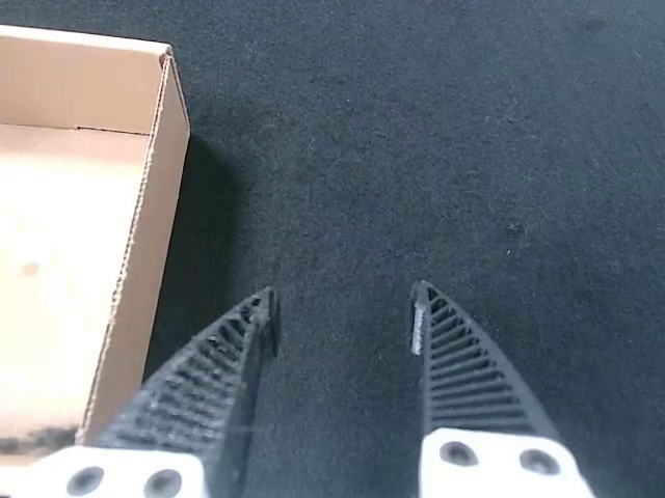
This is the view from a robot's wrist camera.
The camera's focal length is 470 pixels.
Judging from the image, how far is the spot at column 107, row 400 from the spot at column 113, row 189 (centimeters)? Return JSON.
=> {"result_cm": 11.3}
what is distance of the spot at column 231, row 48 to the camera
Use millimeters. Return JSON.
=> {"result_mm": 250}
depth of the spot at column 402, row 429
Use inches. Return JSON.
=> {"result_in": 6.9}
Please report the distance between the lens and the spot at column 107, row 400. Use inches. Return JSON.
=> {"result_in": 4.9}
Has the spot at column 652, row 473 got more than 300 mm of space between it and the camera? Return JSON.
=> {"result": false}
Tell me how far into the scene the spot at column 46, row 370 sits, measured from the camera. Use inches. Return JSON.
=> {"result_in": 7.0}
